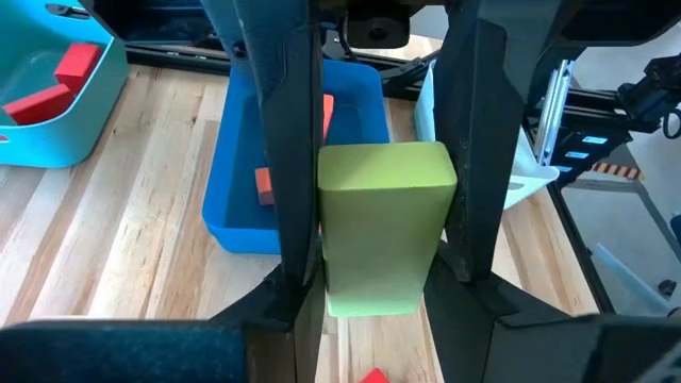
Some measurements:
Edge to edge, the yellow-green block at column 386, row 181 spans 2.9 cm.
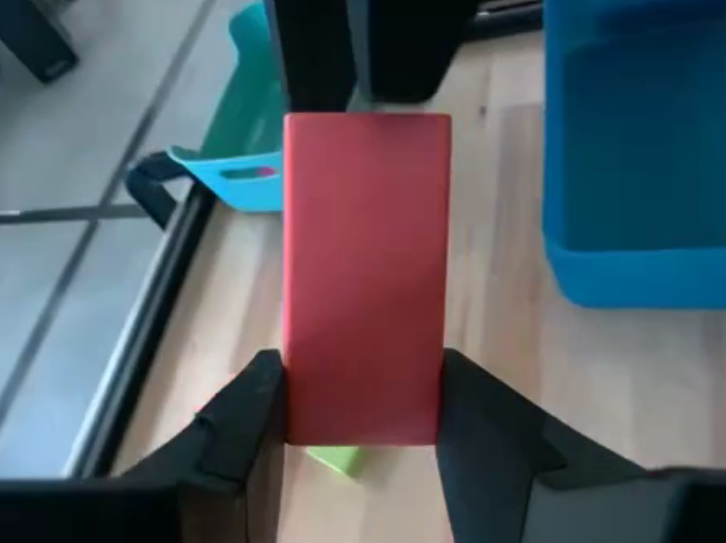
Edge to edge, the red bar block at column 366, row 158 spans 2.9 cm.
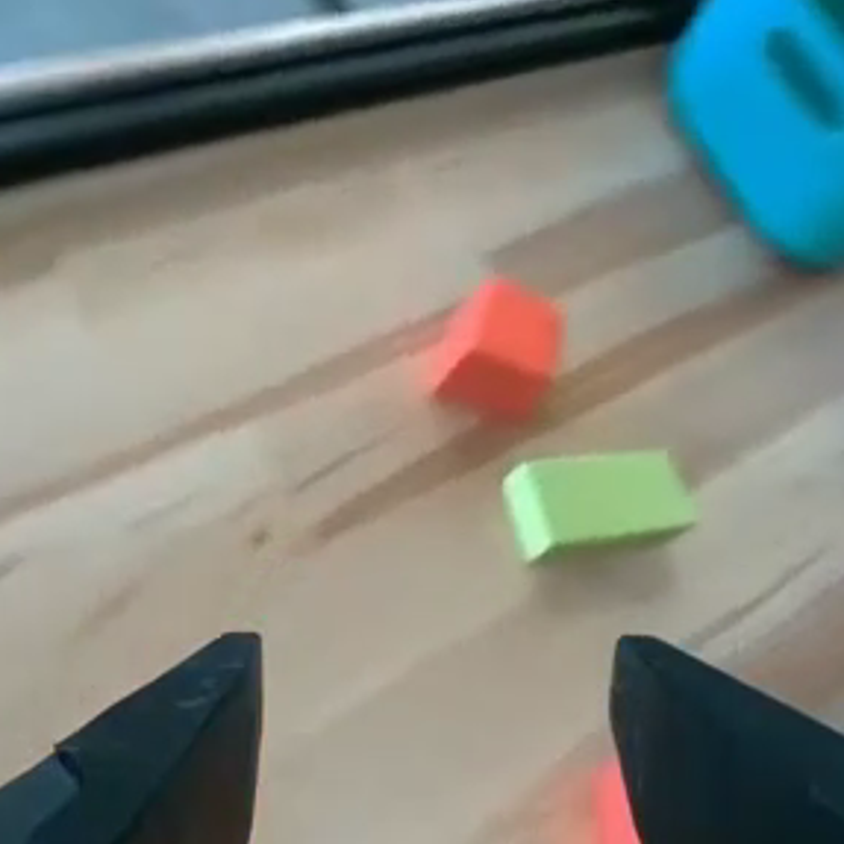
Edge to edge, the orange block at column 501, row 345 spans 3.9 cm.
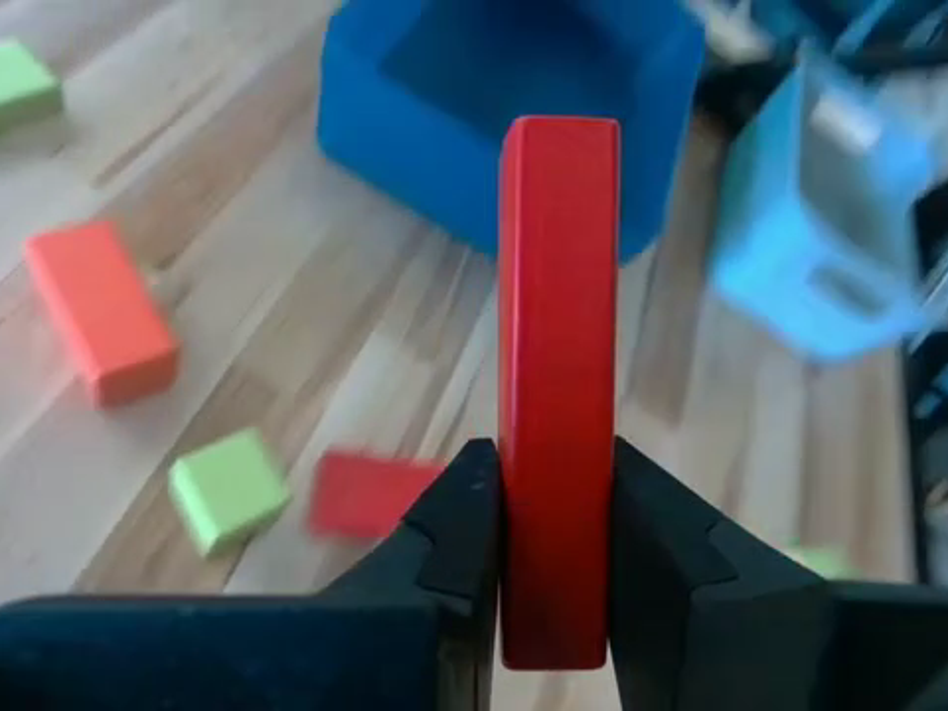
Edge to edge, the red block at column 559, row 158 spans 1.5 cm.
